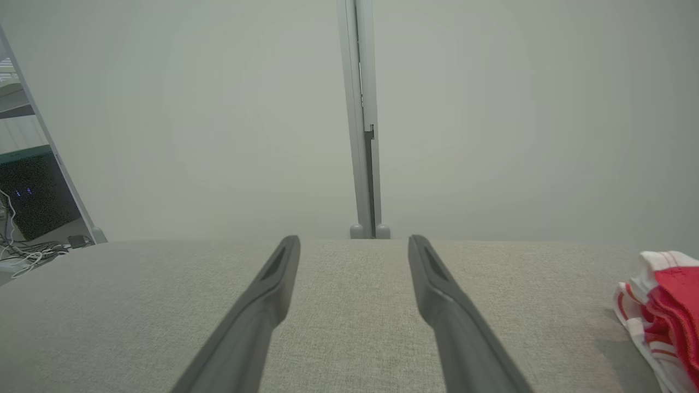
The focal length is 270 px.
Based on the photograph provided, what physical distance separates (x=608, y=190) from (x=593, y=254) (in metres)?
0.387

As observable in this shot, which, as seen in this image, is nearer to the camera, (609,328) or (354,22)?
(609,328)

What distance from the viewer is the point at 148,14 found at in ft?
2.006

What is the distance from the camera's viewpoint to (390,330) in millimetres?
236

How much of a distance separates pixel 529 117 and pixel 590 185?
0.215 m

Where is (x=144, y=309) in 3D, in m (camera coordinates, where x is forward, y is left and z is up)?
(0.293, 0.226, -0.100)

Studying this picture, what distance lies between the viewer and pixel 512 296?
0.267m

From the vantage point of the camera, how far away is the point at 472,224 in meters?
0.690

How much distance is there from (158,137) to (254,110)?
0.315 m

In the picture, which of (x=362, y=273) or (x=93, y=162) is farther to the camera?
(x=93, y=162)

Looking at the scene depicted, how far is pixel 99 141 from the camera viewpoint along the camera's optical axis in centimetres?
79.1

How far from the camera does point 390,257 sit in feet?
1.167

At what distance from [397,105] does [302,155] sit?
264 millimetres

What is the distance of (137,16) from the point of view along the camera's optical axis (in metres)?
0.618

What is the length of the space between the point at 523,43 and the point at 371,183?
42.6 cm

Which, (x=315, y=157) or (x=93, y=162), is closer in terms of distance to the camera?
(x=315, y=157)

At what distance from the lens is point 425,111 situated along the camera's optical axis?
599mm

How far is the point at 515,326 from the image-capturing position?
0.751 feet

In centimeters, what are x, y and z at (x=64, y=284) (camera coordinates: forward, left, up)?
(36.8, 40.7, -9.4)

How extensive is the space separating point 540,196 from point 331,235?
1.752ft

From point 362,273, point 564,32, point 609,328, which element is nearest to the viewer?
point 609,328

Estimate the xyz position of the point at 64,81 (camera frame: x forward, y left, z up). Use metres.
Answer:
(0.724, 0.811, 0.392)

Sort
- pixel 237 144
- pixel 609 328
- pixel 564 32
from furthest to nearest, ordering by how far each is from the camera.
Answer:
1. pixel 237 144
2. pixel 564 32
3. pixel 609 328
